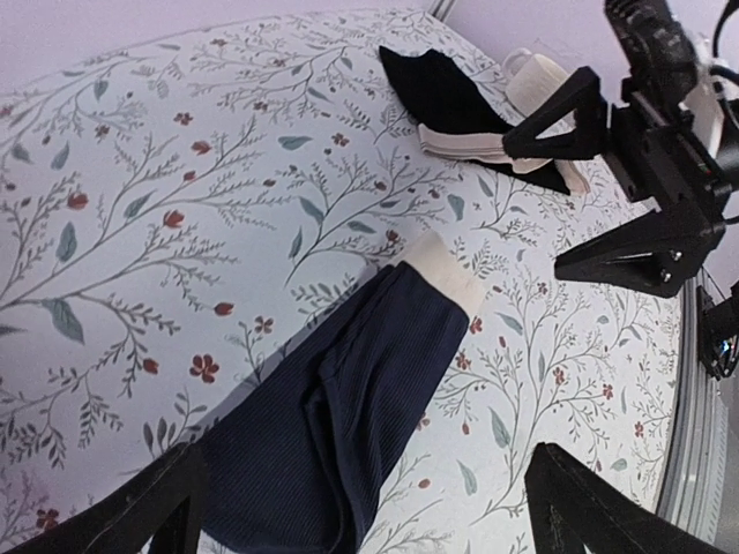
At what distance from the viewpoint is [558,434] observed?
27.2 cm

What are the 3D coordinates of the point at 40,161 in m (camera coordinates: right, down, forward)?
(-0.246, -0.084, 0.220)

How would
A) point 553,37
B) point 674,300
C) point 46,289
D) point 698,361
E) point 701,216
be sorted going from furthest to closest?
point 553,37, point 674,300, point 698,361, point 46,289, point 701,216

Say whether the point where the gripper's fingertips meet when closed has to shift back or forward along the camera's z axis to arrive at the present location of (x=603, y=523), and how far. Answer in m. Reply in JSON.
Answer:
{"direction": "back", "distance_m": 0.038}

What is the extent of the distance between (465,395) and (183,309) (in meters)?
0.20

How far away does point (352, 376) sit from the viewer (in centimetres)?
22.5

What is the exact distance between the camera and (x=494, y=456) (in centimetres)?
24.3

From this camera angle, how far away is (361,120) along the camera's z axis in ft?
1.24

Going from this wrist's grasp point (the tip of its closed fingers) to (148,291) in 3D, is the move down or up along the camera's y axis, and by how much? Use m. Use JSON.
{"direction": "up", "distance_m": 0.040}

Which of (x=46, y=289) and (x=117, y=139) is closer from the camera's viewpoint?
(x=46, y=289)

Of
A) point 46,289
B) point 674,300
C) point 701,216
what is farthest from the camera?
point 674,300

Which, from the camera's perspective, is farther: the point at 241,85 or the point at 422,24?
the point at 422,24

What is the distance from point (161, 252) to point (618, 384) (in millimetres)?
417

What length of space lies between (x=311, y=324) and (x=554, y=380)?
210 mm

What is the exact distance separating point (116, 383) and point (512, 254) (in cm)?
33.8

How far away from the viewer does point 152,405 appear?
0.600 feet

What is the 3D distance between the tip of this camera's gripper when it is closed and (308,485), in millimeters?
118

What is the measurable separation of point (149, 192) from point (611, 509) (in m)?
0.29

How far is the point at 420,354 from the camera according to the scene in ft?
0.82

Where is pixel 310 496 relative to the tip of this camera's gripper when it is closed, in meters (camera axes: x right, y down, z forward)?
(-0.030, 0.069, 0.093)

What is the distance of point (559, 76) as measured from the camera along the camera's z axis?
1.742 feet

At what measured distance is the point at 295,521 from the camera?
6.98 inches

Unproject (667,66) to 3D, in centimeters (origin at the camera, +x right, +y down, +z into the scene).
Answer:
(12.1, -8.2, 11.1)

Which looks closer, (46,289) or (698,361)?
(46,289)

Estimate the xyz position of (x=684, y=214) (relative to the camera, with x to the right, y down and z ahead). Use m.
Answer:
(0.144, -0.026, 0.137)

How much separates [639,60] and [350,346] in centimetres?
22.1

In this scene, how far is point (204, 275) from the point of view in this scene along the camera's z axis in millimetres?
234
